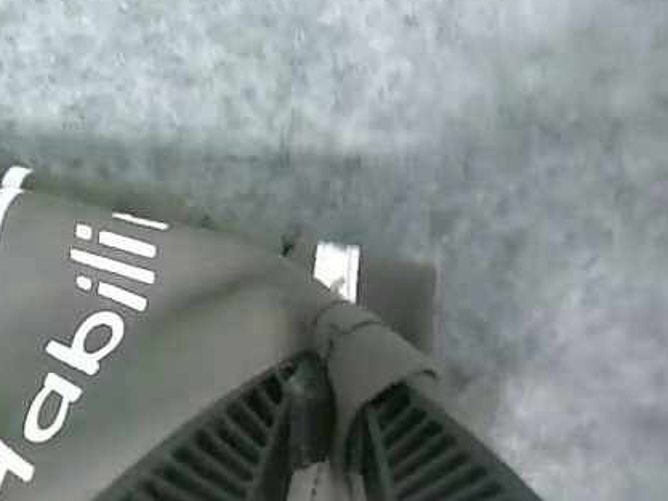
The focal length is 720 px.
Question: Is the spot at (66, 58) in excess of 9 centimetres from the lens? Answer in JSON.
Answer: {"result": true}

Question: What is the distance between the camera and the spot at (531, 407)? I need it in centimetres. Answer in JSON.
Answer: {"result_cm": 18.3}

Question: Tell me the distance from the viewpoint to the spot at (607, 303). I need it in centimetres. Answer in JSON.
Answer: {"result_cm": 17.8}

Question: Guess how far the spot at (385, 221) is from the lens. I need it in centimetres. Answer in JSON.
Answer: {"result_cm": 18.1}

